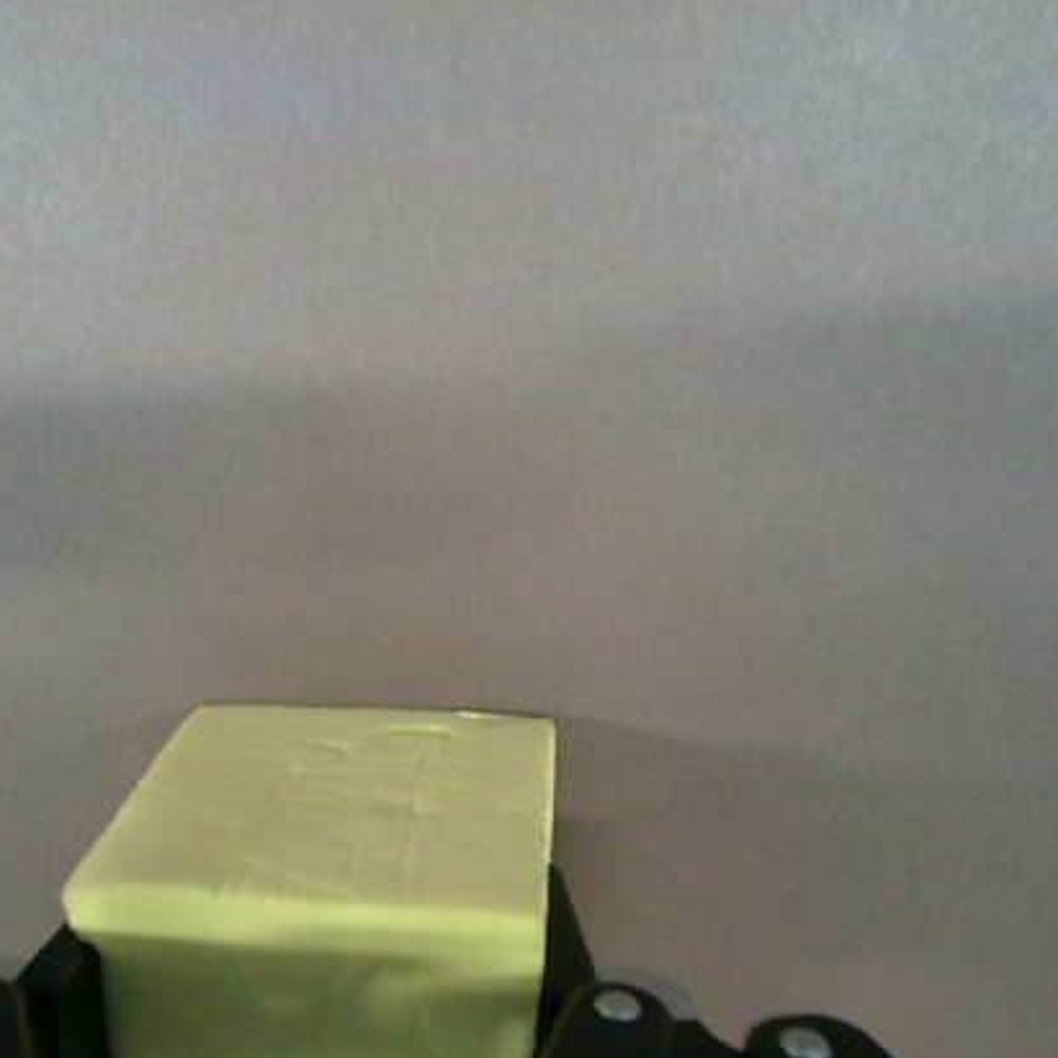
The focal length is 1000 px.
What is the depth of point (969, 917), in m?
0.170
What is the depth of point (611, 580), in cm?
16.0
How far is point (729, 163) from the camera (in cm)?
14.1
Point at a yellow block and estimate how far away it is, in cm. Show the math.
Pixel: (312, 899)
Edge pixels: (88, 939), (541, 939)
Apparent size = 541 - 88 = 453 px
Actual size ≈ 5.8 cm
Distance from the camera = focal length · actual size / apparent size = 1000 · 5.8 / 453 = 12.8 cm
